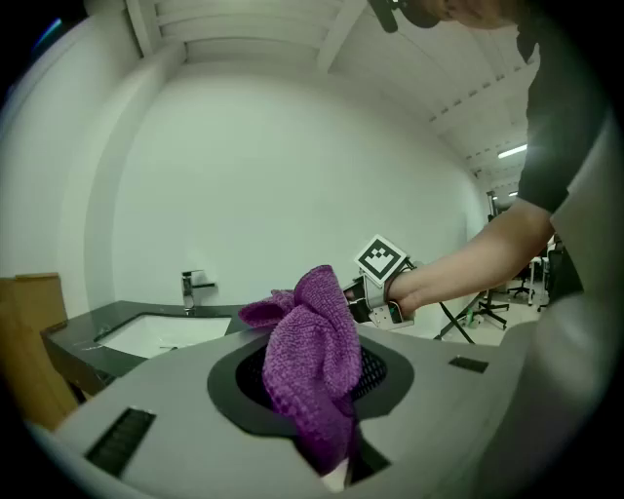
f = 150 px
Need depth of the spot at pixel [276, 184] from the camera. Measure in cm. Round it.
Close to 63 cm.
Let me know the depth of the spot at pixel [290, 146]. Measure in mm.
Estimated at 618 mm.
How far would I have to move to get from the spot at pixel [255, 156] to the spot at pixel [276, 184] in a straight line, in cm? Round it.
Somewhere around 17 cm.
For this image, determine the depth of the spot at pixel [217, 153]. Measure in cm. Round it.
Roughly 54 cm from the viewpoint.
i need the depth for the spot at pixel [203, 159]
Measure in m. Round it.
0.53 m from the camera.
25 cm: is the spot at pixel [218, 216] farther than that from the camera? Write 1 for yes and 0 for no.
1
